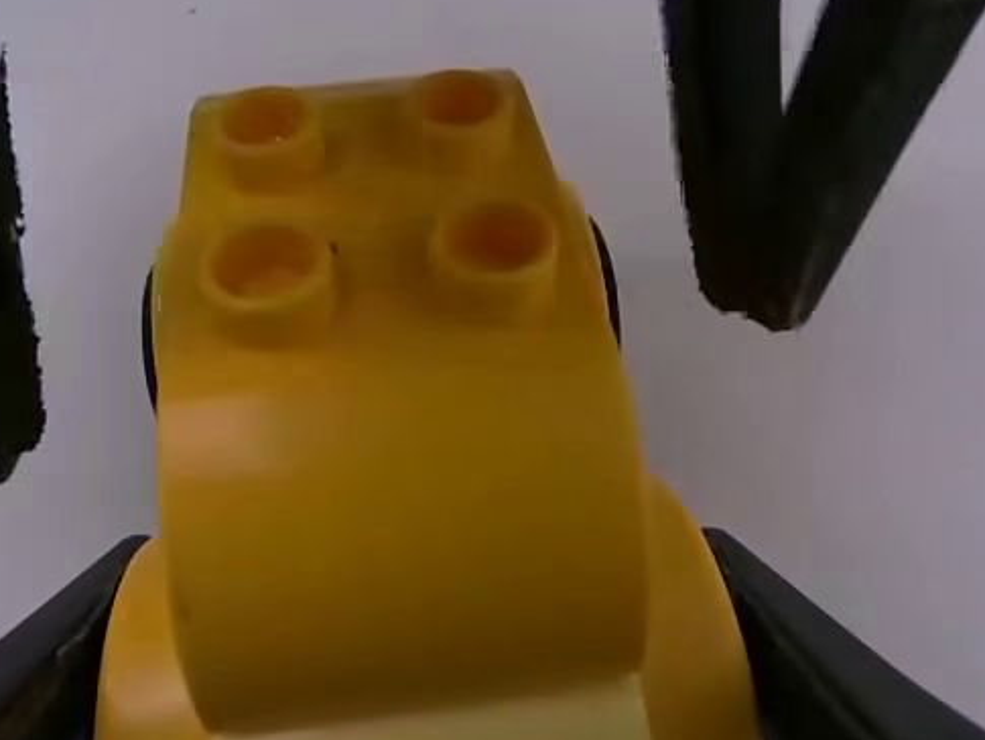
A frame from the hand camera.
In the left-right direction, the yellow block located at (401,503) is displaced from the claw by 2 mm to the left.
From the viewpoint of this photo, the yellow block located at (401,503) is 54 mm away.
